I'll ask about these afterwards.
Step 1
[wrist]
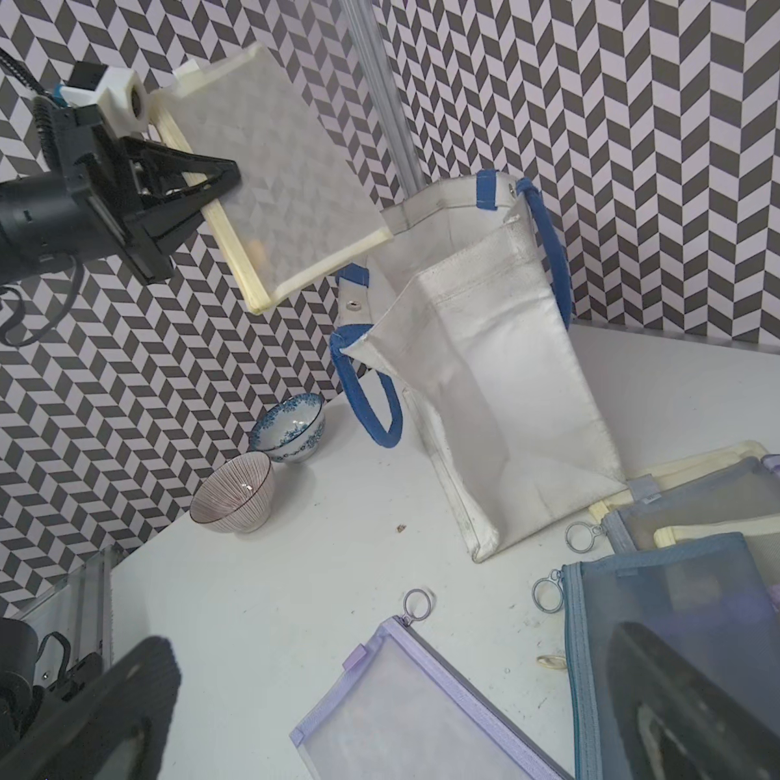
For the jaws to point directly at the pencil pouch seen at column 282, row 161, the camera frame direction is up.
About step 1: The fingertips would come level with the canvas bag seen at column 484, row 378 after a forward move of 23.8 cm.
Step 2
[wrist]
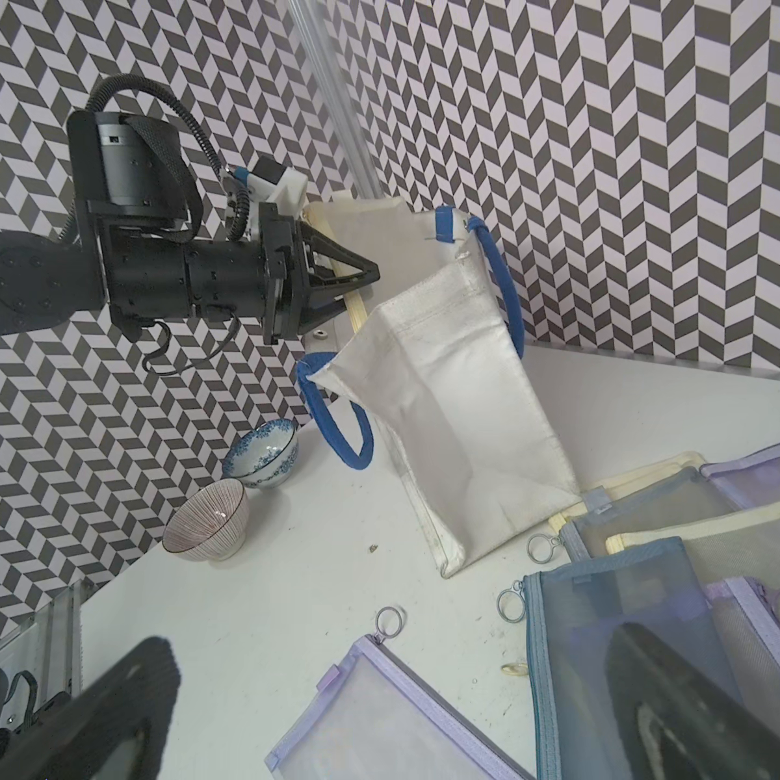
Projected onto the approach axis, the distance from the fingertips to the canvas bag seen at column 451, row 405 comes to 25.4 cm.
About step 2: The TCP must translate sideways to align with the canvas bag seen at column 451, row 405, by 6.8 cm right.
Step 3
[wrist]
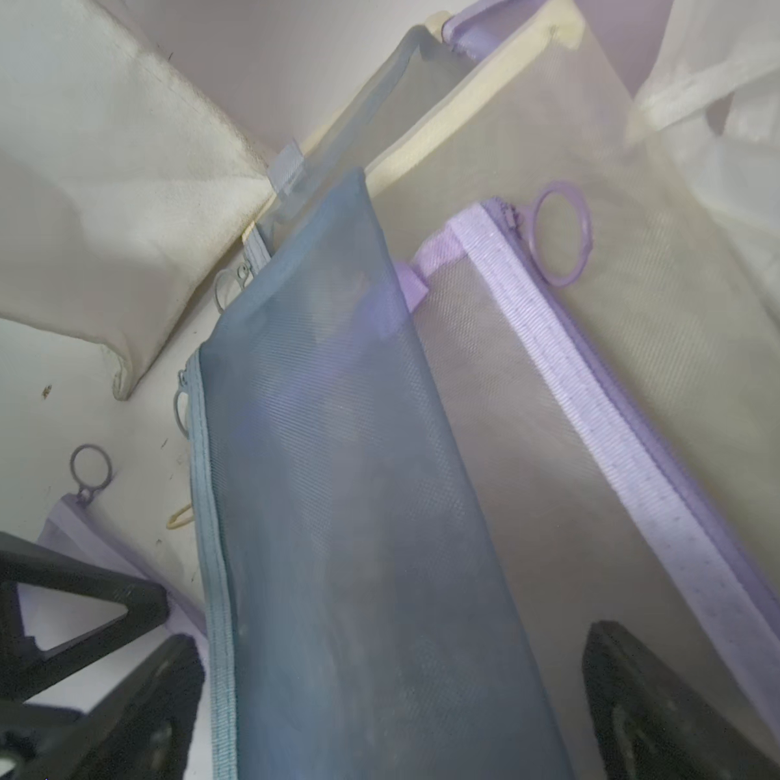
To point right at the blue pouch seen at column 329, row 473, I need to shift 1.3 cm left and 0.3 cm up.
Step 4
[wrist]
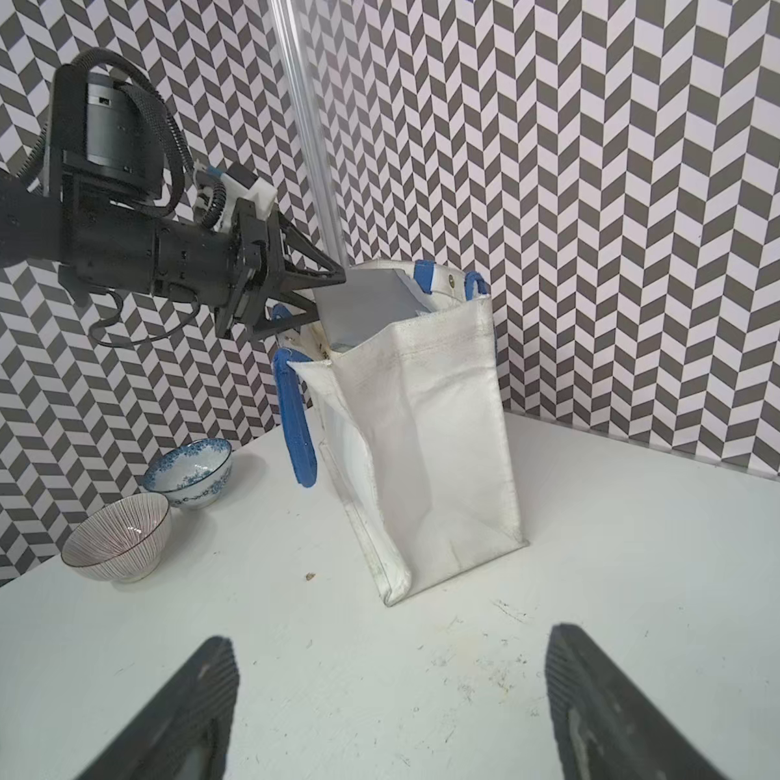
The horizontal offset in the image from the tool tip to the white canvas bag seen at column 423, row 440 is 4.7 cm right.
